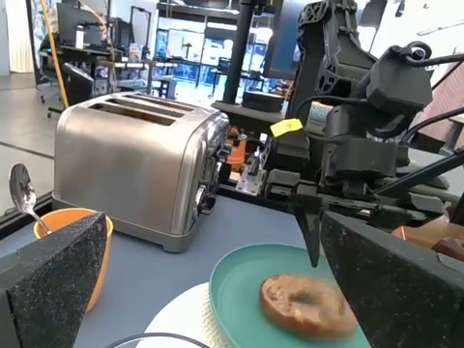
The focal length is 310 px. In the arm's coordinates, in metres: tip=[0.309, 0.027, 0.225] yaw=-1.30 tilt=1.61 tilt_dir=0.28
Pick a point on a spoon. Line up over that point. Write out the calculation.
Spoon: pixel (19, 183)
Spot straight below the gripper: below the image
Gap right in the image ≈ -0.170 m
Gap up in the image ≈ 0.195 m
Image right, in the arm's axes = (cos(yaw), sin(yaw)) = (cos(-1.30), sin(-1.30)) = (0.267, -0.964)
Image up, in the arm's axes = (-sin(yaw), cos(yaw)) = (0.964, 0.267)
Move = gap right * image right + gap up * image up = -0.170 * (0.267, -0.964) + 0.195 * (0.964, 0.267) = (0.143, 0.216) m
Goal = tip + move = (0.309, 0.027) + (0.143, 0.216) = (0.452, 0.243) m
Length of the move = sqrt(0.143^2 + 0.216^2) = 0.259 m
Lined up already (within 0.02 m)? 0.259 >= 0.02, so no
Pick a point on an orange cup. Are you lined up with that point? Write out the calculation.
Orange cup: pixel (61, 217)
Spot straight below the gripper: below the image
Gap right in the image ≈ -0.140 m
Gap up in the image ≈ 0.228 m
Image right, in the arm's axes = (cos(yaw), sin(yaw)) = (cos(-1.30), sin(-1.30)) = (0.267, -0.964)
Image up, in the arm's axes = (-sin(yaw), cos(yaw)) = (0.964, 0.267)
Move = gap right * image right + gap up * image up = -0.140 * (0.267, -0.964) + 0.228 * (0.964, 0.267) = (0.182, 0.196) m
Goal = tip + move = (0.309, 0.027) + (0.182, 0.196) = (0.491, 0.223) m
Length of the move = sqrt(0.182^2 + 0.196^2) = 0.267 m
Lined up (within 0.02 m)? 0.267 >= 0.02, so no
